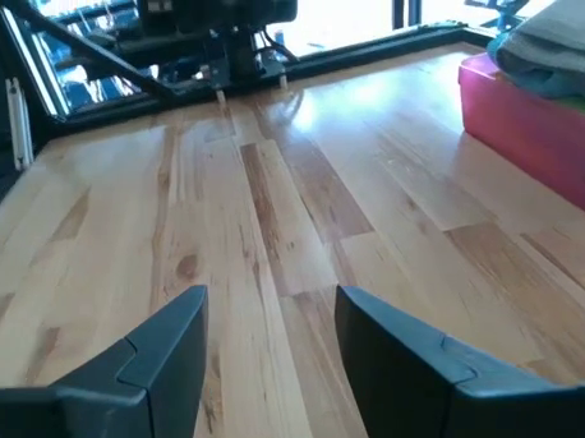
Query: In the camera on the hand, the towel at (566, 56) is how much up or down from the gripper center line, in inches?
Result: up 2.7
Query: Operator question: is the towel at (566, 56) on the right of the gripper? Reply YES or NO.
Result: YES
